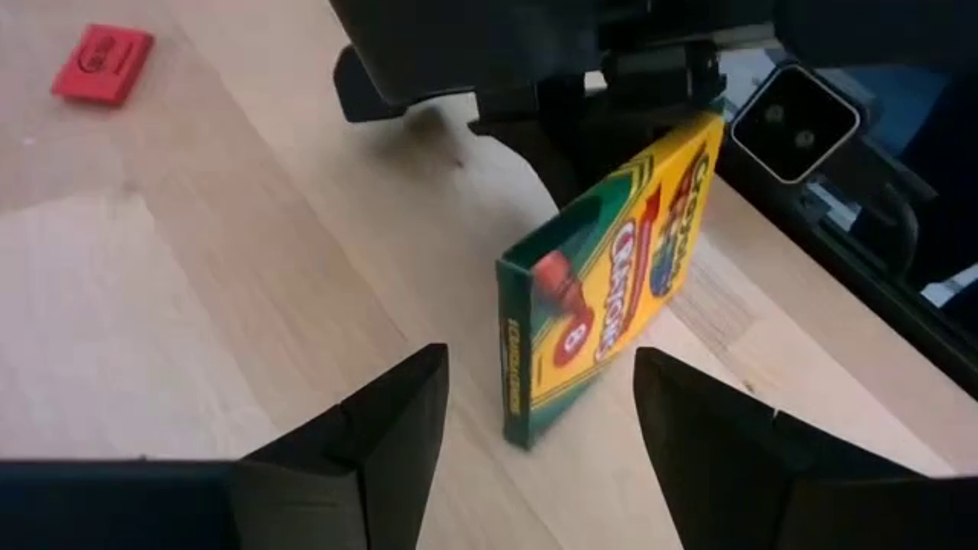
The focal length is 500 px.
Distance from the end of the fingers to the yellow-green crayon box seen at (612, 291), please. No need to be exact.
roughly 4 centimetres

